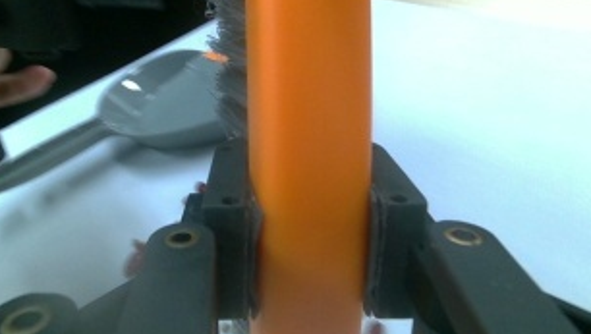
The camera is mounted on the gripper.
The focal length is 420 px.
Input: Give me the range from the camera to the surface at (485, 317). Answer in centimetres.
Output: around 5.5 centimetres
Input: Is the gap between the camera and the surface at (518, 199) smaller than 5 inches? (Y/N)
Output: N
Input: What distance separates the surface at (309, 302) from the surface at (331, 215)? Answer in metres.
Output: around 0.018 metres
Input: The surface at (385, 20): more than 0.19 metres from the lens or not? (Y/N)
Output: Y
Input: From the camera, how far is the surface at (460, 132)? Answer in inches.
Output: around 11.1 inches
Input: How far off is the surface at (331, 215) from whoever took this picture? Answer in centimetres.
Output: around 8.1 centimetres
